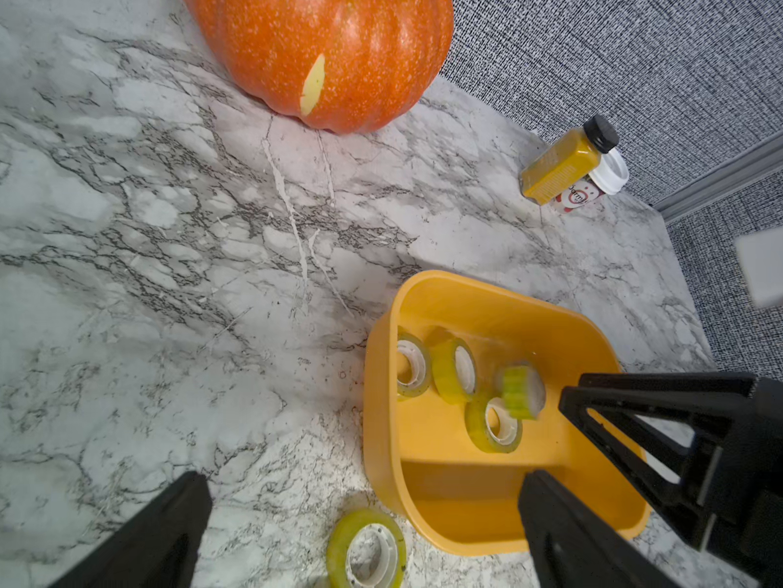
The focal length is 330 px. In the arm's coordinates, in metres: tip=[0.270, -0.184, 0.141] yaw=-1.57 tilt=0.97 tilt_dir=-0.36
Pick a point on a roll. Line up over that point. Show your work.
Roll: at (366, 519)
Where the gripper would land: (263, 469)
Gap right in the image ≈ 0.062 m
Gap up in the image ≈ -0.027 m
Image right, in the arm's axes = (cos(yaw), sin(yaw)) = (cos(-1.57), sin(-1.57)) = (0.001, -1.000)
Image up, in the arm's axes = (-sin(yaw), cos(yaw)) = (1.000, 0.001)
Move = gap right × image right + gap up × image up = 0.062 × (0.001, -1.000) + (-0.027) × (1.000, 0.001) = (-0.027, -0.062) m
Target = tip + move = (0.270, -0.184) + (-0.027, -0.062) = (0.243, -0.246) m
Distance to move = √((-0.027)² + (-0.062)²) = 0.068 m
Lined up before moving (within 0.02 m)? 0.068 ≥ 0.02, so no
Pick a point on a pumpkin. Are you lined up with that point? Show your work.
Pumpkin: at (340, 64)
Where the gripper would land: (263, 469)
Gap right in the image ≈ 0.008 m
Gap up in the image ≈ 0.241 m
Image right, in the arm's axes = (cos(yaw), sin(yaw)) = (cos(-1.57), sin(-1.57)) = (0.001, -1.000)
Image up, in the arm's axes = (-sin(yaw), cos(yaw)) = (1.000, 0.001)
Move = gap right × image right + gap up × image up = 0.008 × (0.001, -1.000) + 0.241 × (1.000, 0.001) = (0.241, -0.008) m
Target = tip + move = (0.270, -0.184) + (0.241, -0.008) = (0.511, -0.192) m
Distance to move = √(0.241² + (-0.008)²) = 0.241 m
Lined up (within 0.02 m)? 0.241 ≥ 0.02, so no
